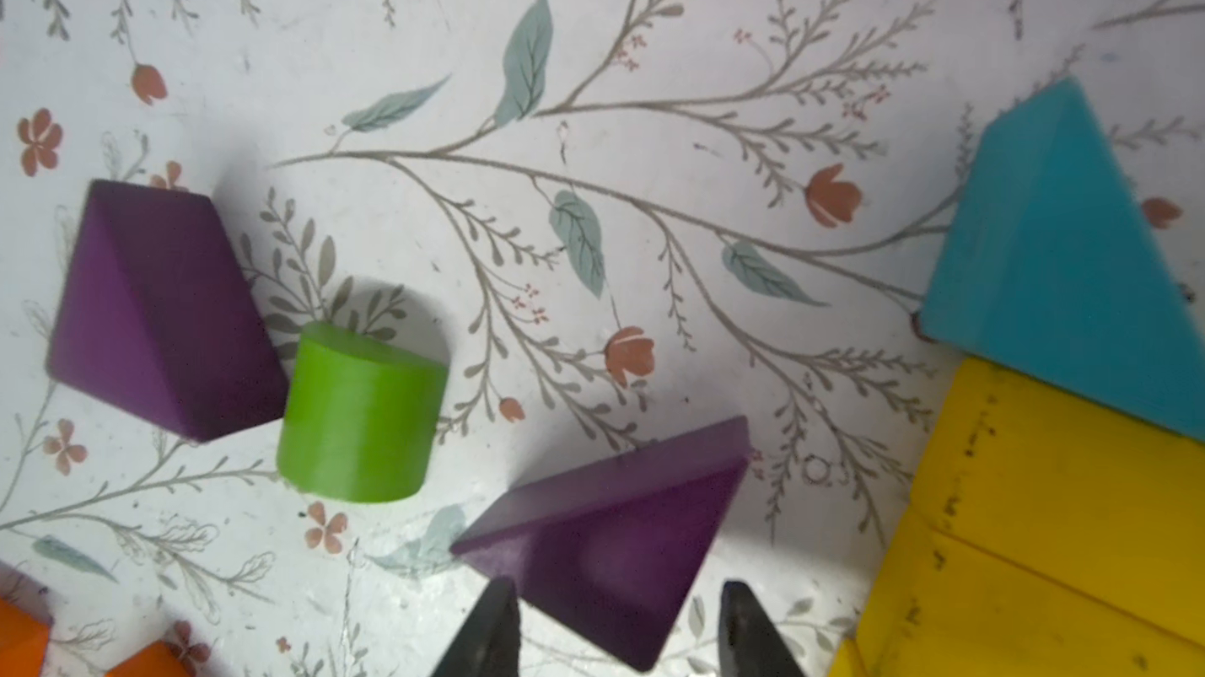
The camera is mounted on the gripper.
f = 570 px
[request] What's the as-the-crow-flies distance from the green block at (363,397) to the purple triangle at (161,344)? Give it in mm. Answer in JSON.
[reply] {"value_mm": 42}
[request] Estimate the actual length of the purple triangle at (161,344). Give it in mm. Answer in JSON.
[reply] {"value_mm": 55}
